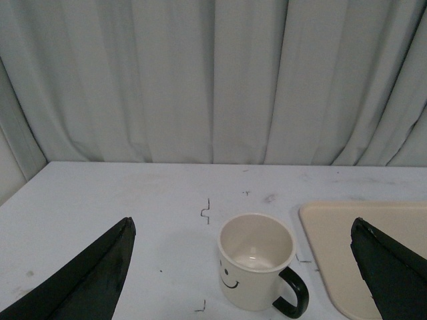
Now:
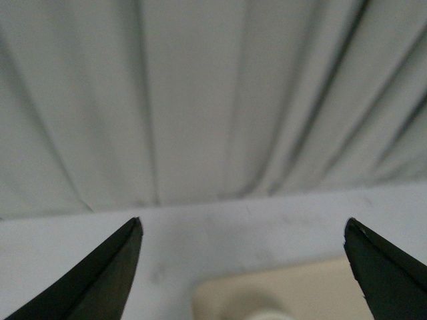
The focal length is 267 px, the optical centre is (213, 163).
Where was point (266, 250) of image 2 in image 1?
[353, 195]
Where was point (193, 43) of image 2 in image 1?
[312, 15]
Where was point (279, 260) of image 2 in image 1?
[366, 202]
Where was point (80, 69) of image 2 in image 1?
[245, 32]
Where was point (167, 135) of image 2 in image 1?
[283, 86]
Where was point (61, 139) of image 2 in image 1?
[216, 85]
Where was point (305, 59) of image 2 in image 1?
[383, 29]
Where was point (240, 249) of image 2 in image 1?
[330, 193]
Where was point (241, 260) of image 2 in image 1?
[332, 199]
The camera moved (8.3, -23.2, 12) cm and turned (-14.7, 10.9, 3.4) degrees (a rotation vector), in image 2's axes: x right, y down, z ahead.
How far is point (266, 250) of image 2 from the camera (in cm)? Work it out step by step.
Same point in image 1: (353, 195)
Lens distortion: small
With the camera's turn undone = (353, 195) rotated by (14.7, -10.9, -3.4) degrees = (293, 120)
Disparity in y = 120 - 250 = -130 px
Pixels from centre = 120 - 163 = -43 px
Depth = (focal length * move down - pixels from centre * move ahead) / disparity = (267 * (-23.2) - (-43) * 12) / (-130) = (-6194.4 - (-516)) / (-130) = -5678.4 / (-130) = 43.7 cm
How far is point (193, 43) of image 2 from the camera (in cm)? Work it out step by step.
Same point in image 1: (312, 15)
Lens distortion: small
With the camera's turn undone = (312, 15) rotated by (14.7, -10.9, -3.4) degrees = (259, -85)
Disparity in y = -85 - 43 = -128 px
Pixels from centre = -85 - 163 = -248 px
Depth = (focal length * move down - pixels from centre * move ahead) / disparity = (267 * (-23.2) - (-248) * 12) / (-128) = (-6194.4 - (-2976)) / (-128) = -3218.4 / (-128) = 25.1 cm
